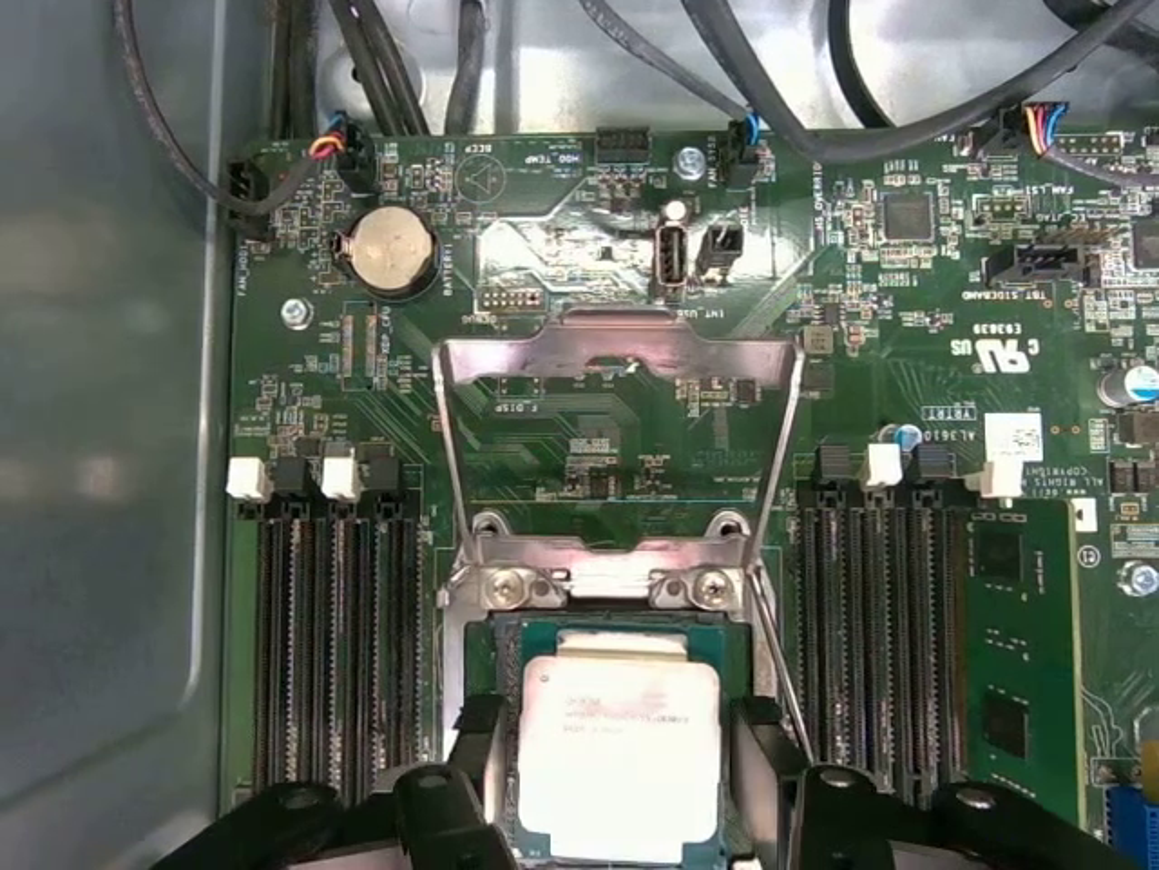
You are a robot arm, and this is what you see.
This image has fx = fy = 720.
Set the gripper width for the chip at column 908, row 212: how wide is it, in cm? About 1.2cm across.
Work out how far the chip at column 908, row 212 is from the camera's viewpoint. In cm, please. I'd say 17.0cm.
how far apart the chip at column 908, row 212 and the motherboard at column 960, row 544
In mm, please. Roughly 78mm in a straight line.
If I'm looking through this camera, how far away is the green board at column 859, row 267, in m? Looks like 0.169m.
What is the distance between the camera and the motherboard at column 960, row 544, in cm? 15.6cm, roughly.
